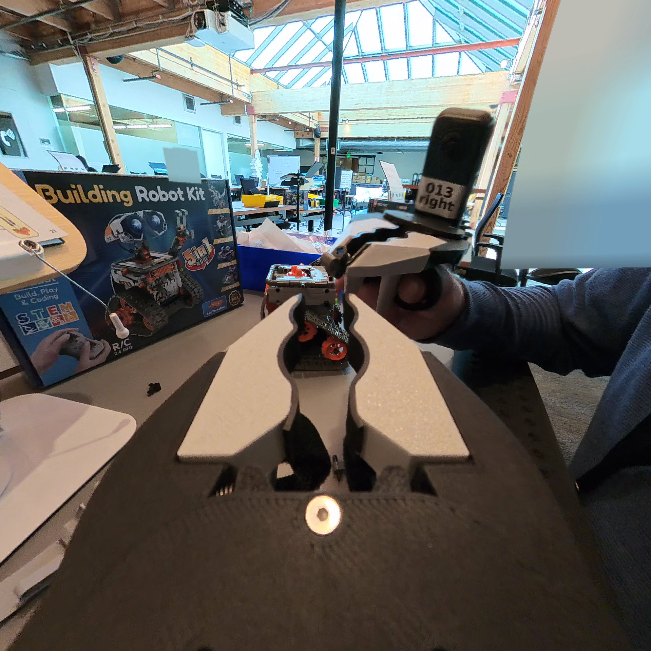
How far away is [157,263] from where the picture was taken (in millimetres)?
391

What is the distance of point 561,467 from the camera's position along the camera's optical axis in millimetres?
241

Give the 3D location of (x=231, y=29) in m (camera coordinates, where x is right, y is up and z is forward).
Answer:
(-1.148, 3.594, 3.314)

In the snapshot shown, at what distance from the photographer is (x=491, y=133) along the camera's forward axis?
0.660 feet

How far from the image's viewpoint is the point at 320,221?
4.050 m

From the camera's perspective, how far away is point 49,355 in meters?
0.312

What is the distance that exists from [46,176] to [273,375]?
373mm

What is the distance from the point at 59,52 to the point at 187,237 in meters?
7.695

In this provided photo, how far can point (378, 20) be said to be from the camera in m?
4.757

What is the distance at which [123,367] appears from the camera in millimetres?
361

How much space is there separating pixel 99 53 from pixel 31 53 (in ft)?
5.152

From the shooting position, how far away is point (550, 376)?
1.756 metres

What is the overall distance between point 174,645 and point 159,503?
0.023 m

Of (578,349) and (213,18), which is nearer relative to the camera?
(578,349)

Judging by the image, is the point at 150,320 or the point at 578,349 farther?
the point at 150,320

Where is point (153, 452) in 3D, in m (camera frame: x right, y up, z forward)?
(-0.040, -0.029, 0.063)

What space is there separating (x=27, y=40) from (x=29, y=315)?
8175 mm

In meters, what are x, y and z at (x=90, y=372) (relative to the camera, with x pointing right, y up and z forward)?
(-0.301, -0.060, 0.348)

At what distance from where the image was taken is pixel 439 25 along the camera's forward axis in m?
4.564

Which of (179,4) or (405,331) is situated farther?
(179,4)

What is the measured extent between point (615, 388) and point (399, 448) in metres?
0.311

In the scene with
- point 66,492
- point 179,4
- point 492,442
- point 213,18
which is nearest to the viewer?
point 492,442

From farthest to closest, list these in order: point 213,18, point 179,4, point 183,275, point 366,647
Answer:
point 179,4
point 213,18
point 183,275
point 366,647
